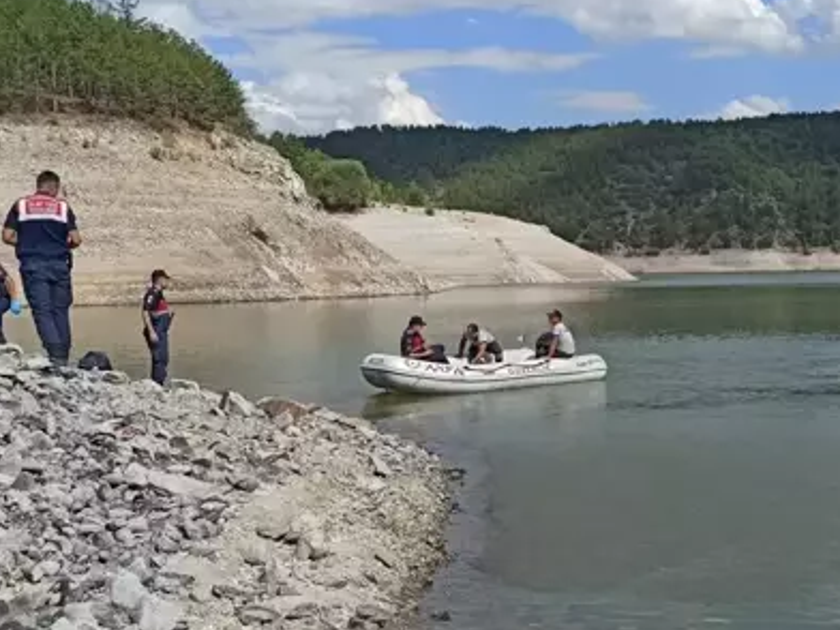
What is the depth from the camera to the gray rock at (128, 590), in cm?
862.5
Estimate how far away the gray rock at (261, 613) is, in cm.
958.6
